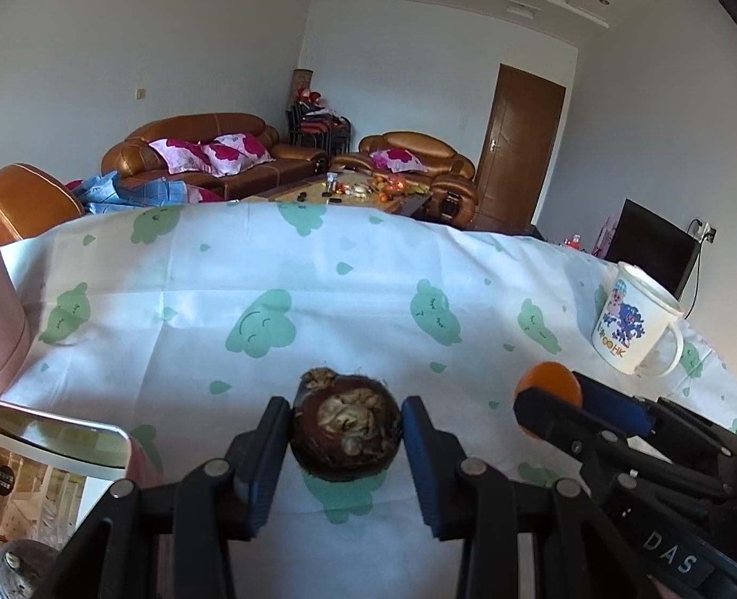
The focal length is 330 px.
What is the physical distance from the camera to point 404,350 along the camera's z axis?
24.1 cm

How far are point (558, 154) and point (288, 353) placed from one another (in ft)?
14.548

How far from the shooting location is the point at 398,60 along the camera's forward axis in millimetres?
3334

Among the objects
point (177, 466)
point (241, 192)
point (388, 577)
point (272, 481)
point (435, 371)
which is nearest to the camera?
point (272, 481)

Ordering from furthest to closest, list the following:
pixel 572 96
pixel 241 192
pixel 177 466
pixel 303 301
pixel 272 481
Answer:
pixel 572 96
pixel 241 192
pixel 303 301
pixel 177 466
pixel 272 481

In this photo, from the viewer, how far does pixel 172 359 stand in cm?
18.7

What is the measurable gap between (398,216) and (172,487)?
29.4cm

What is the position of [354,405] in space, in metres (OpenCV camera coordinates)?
(-0.004, 0.036, 0.107)

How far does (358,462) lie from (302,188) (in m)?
1.879

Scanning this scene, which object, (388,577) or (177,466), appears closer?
(388,577)

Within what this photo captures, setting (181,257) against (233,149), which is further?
(233,149)

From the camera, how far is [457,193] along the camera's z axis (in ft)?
9.945

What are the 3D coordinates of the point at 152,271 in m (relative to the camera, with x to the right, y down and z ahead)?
(-0.173, -0.026, 0.222)

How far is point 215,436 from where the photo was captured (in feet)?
0.491

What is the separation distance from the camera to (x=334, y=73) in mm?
3581

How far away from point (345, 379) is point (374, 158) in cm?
347.7

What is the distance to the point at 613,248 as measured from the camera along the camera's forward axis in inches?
61.68

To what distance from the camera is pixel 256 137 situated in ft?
9.655

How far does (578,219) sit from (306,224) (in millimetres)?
3391

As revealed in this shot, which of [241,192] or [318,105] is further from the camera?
[318,105]

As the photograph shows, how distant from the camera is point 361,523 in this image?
0.127 metres

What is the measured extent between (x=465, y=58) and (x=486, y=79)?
1.239ft

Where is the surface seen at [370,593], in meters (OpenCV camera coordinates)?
(0.004, 0.123, 0.097)
